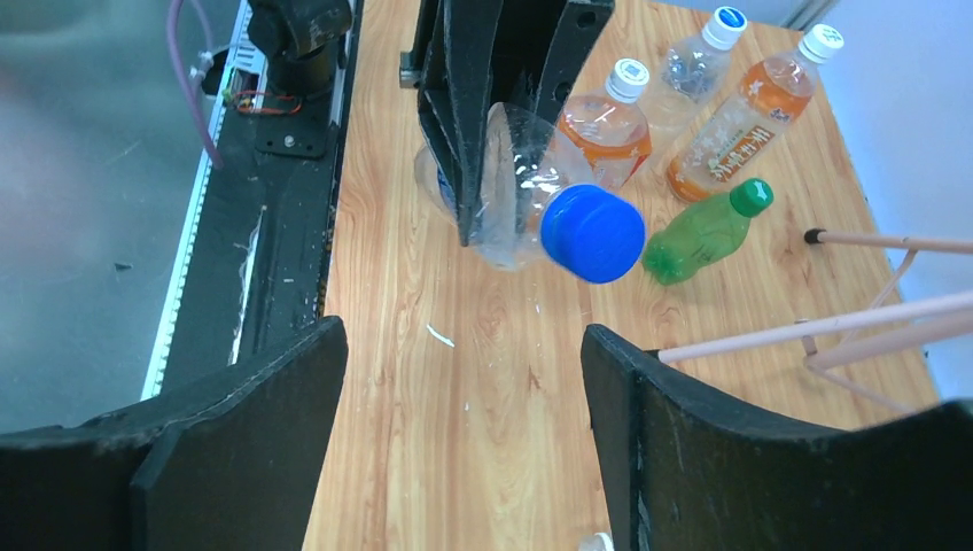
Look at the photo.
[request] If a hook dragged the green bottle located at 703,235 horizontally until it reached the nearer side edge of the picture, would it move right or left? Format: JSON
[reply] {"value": "right"}
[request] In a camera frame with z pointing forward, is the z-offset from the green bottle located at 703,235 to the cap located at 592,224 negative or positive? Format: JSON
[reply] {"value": "negative"}
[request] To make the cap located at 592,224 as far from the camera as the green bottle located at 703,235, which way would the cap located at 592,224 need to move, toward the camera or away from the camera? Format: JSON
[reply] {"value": "away from the camera"}
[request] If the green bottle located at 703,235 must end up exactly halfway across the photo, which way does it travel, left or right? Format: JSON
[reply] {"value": "left"}
